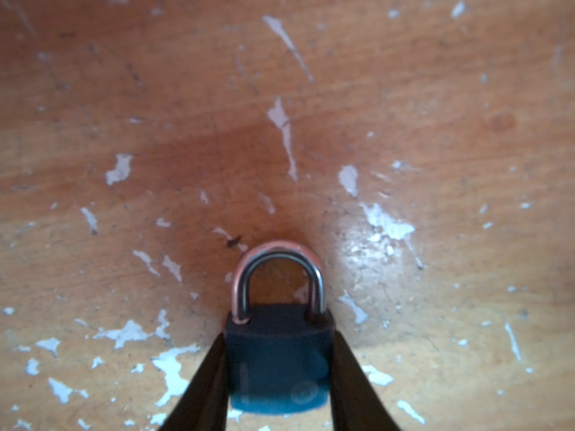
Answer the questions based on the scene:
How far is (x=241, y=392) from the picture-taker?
6.6cm

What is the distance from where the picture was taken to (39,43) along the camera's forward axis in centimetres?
6.2

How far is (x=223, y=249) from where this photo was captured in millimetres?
84

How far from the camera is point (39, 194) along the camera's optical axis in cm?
7.5

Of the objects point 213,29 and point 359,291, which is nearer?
point 213,29

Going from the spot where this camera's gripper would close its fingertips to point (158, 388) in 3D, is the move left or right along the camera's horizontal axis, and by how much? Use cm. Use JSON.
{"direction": "left", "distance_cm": 5.1}

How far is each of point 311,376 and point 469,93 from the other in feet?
0.294

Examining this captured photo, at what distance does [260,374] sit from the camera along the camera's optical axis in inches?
3.04

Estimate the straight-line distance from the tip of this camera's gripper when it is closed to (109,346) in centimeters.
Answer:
6.7

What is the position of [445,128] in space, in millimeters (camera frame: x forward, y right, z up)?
(74, 48, 25)

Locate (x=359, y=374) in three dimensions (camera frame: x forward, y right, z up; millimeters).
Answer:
(68, 19, -40)

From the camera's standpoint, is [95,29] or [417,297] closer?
[95,29]

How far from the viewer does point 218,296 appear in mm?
91

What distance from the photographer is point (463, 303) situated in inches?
3.79

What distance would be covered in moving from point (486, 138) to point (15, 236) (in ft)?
0.516

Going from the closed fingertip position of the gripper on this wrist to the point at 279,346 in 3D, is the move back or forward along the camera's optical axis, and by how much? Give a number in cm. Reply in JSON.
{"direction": "back", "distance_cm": 1.9}

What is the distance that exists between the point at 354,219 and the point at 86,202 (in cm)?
8.9

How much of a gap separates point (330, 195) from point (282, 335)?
0.044 metres

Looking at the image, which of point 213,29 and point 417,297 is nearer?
point 213,29

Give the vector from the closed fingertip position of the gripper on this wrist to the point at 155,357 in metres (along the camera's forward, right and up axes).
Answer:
(0.004, -0.050, -0.007)

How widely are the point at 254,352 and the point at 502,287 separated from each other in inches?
3.68

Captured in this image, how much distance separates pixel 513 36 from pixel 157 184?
11.0 cm

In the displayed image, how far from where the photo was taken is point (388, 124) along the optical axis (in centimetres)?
7.3

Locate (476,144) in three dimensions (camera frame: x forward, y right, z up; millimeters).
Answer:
(77, 58, 20)

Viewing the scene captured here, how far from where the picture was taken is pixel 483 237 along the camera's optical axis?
0.286ft
